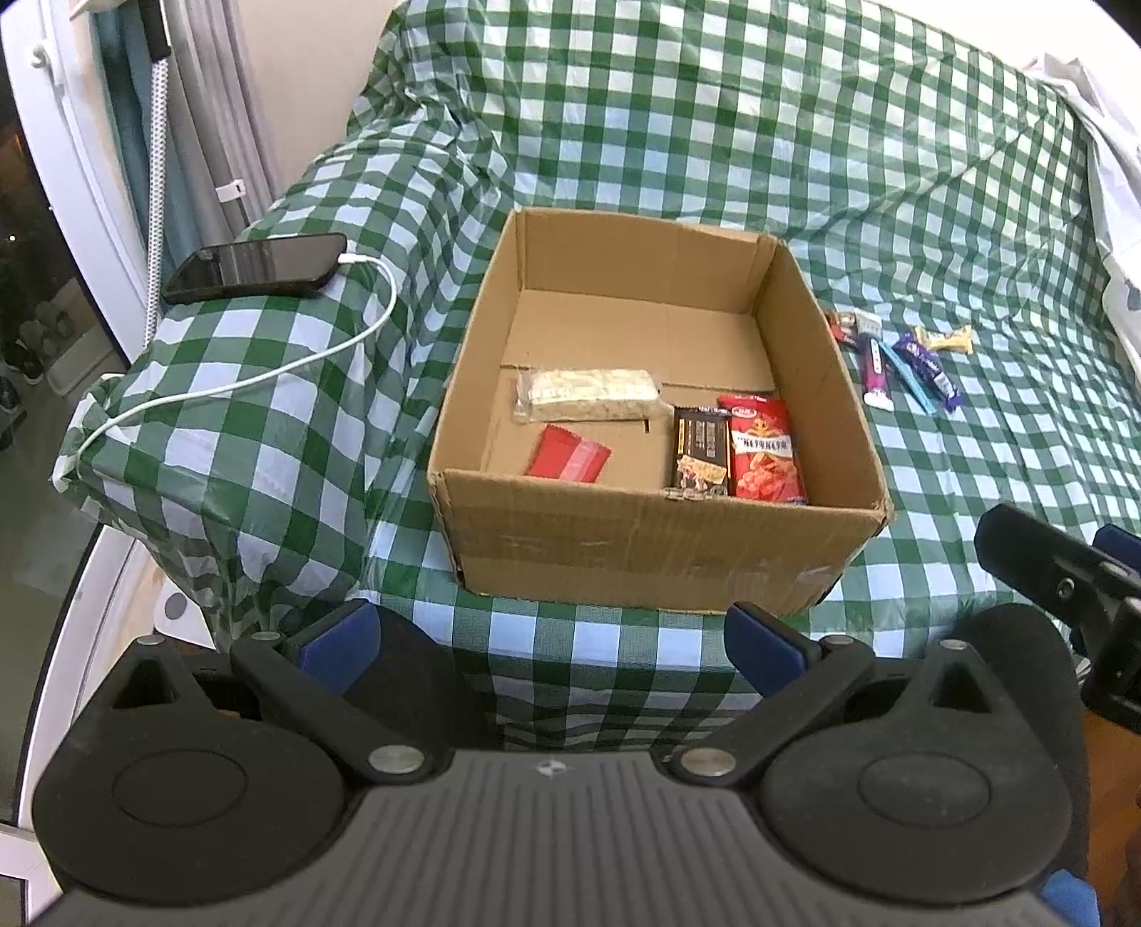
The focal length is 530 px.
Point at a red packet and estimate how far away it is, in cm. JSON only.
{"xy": [564, 455], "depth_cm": 39.4}
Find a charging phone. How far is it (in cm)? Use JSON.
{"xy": [294, 265], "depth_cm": 34.6}
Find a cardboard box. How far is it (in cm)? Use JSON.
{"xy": [714, 310], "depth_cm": 53.3}
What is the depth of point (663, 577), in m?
0.329
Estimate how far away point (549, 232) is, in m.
0.485
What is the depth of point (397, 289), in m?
0.435
